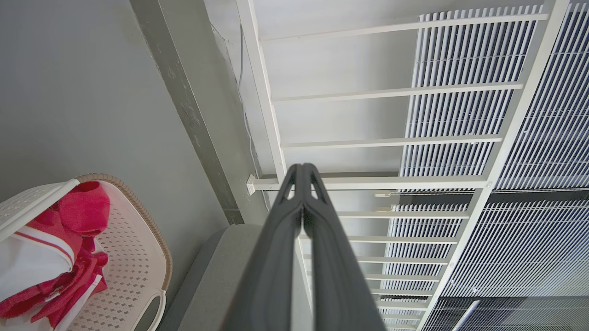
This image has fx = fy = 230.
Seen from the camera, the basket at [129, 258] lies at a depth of 44.4 cm.
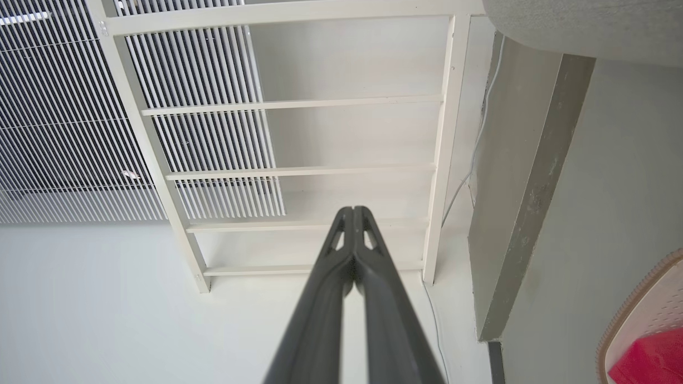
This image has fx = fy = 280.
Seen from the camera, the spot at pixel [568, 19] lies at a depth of 20.4 cm.
